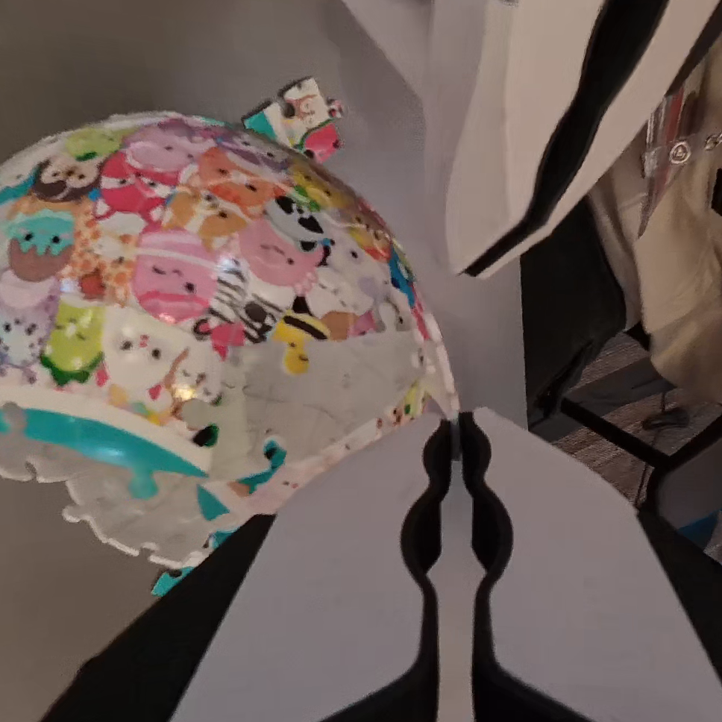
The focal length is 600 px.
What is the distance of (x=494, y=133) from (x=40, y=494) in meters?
0.220

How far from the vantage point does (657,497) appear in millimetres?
409

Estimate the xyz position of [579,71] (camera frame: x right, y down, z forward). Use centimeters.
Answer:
(4.1, -5.2, 11.4)

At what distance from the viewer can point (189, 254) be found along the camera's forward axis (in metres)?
0.130

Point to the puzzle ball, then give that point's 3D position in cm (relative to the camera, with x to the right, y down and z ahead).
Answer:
(165, 303), at (-3.6, -0.9, 12.7)

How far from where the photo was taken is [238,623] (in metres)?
0.075

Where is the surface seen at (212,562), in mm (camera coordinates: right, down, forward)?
(-21, 29, 87)

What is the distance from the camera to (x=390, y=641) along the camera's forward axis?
2.75 inches

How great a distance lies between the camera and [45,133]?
22.0 centimetres

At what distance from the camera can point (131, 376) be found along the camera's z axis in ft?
0.413

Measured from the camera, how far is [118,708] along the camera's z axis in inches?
2.61

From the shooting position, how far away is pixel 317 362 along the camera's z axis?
0.135 meters
